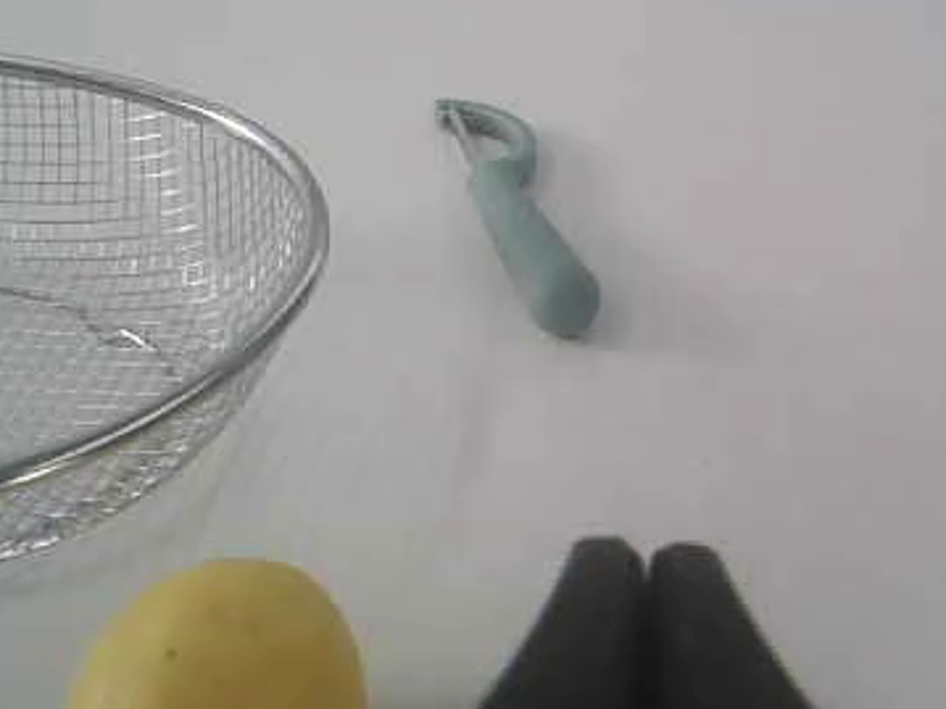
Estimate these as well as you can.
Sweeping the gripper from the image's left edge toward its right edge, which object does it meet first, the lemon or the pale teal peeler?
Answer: the lemon
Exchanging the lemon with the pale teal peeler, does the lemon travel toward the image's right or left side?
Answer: right
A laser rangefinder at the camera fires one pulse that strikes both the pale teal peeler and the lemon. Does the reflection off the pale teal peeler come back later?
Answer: yes
